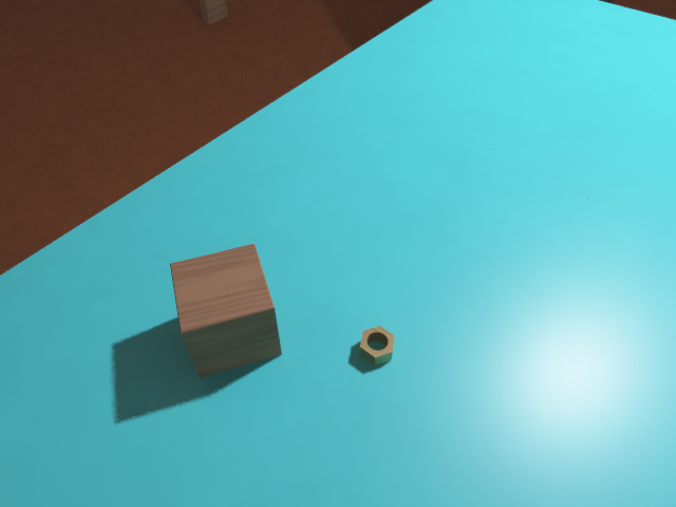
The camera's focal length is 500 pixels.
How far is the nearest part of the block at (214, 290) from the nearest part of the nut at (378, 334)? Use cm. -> 4.7 centimetres
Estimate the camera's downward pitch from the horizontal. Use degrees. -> 49 deg
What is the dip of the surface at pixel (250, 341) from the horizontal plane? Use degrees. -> 90 deg
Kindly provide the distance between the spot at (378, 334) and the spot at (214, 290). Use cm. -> 10.1 centimetres
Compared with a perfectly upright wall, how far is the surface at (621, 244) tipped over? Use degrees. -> 90 deg
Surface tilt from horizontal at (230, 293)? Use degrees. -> 0 deg
